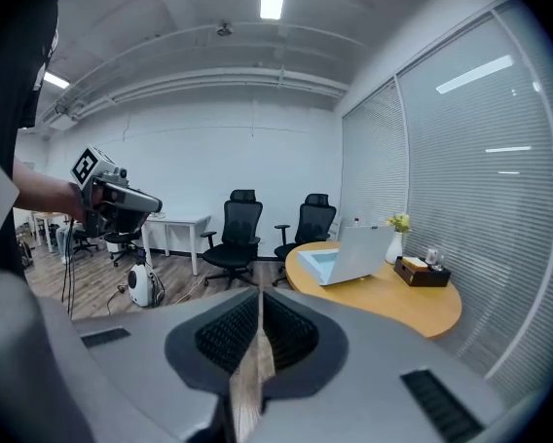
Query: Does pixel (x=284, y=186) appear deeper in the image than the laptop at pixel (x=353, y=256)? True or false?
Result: true
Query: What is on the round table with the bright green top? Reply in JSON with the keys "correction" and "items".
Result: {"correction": "The round table's top is yellow-orange, not bright green.", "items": ["laptop", "vase with yellow flowers", "dark box"]}
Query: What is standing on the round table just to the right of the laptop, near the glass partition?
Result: A white vase with yellow flowers
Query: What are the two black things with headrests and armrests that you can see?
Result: They are office chairs.
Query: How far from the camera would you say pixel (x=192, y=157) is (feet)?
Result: 6.5 feet
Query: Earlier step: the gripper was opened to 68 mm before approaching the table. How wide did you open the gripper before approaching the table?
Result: 68 mm
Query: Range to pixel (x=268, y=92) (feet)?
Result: 6.4 feet
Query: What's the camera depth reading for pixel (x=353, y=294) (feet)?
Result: 1.7 feet
